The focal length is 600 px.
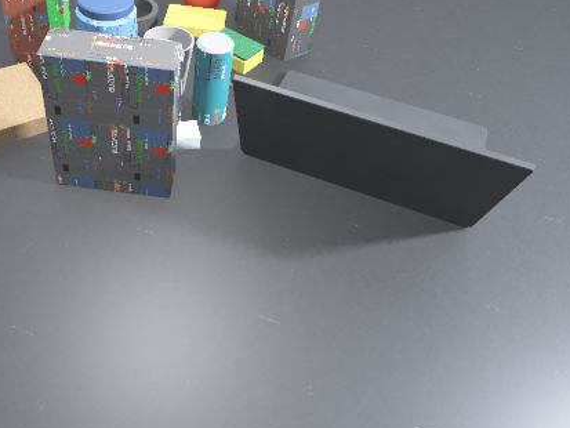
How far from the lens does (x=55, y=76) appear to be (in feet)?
2.15

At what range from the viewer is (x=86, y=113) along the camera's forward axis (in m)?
0.69

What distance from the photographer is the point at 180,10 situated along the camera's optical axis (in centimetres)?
107.7

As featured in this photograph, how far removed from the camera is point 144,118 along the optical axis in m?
0.70

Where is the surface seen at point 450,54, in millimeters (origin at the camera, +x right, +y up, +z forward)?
(296, 292, 1156)

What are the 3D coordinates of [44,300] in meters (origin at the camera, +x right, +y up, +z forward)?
(-0.278, -0.100, 0.662)

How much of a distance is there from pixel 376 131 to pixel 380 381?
27.4 centimetres

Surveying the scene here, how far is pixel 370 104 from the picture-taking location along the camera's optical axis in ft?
3.27

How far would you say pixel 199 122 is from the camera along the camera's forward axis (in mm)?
911

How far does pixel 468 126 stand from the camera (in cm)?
99.5

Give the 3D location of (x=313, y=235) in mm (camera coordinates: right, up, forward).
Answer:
(35, -28, 802)

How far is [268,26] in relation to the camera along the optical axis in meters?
1.06

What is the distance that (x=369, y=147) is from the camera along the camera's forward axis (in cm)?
72.9
